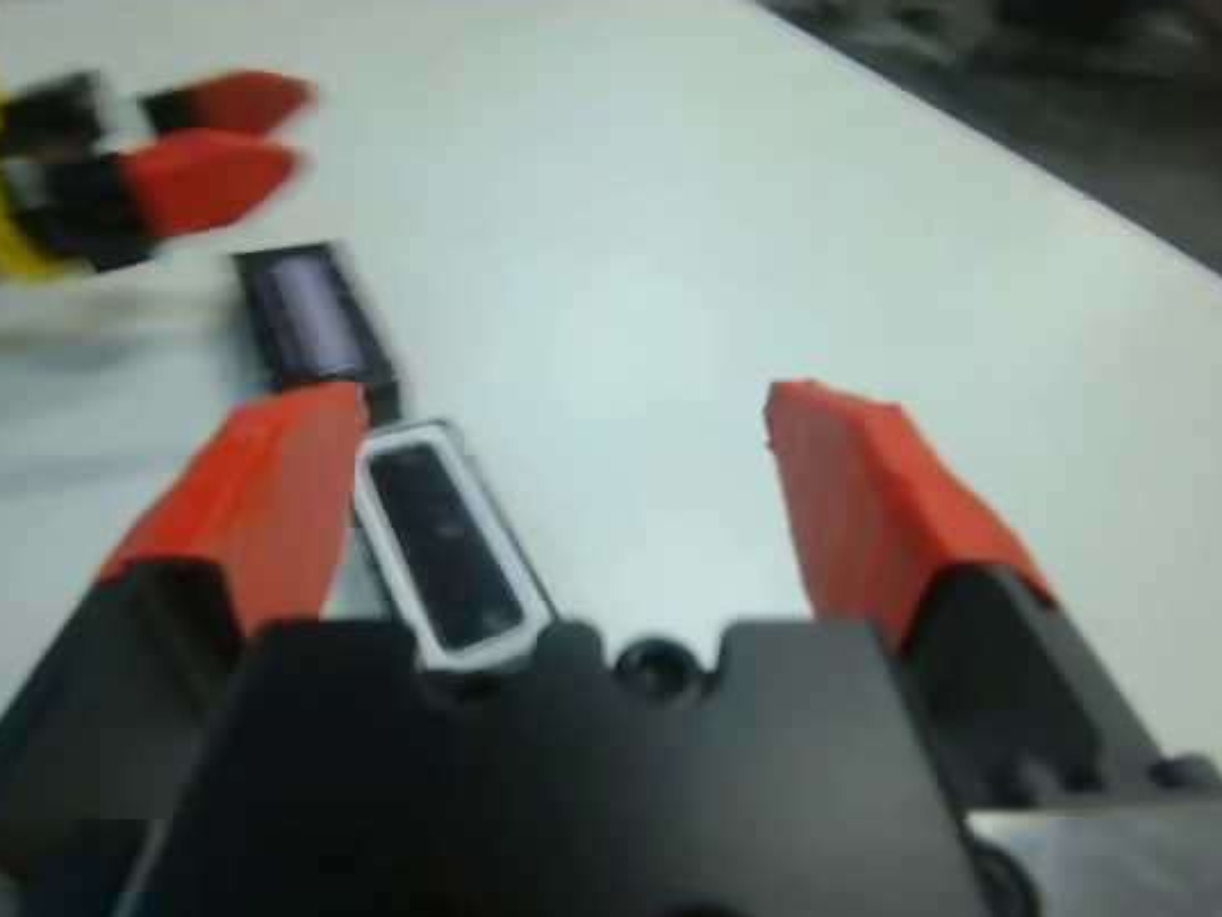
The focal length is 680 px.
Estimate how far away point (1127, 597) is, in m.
0.276
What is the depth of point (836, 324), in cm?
38.0
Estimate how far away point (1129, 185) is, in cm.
238.8
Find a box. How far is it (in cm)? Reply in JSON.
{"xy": [485, 642], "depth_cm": 20.4}
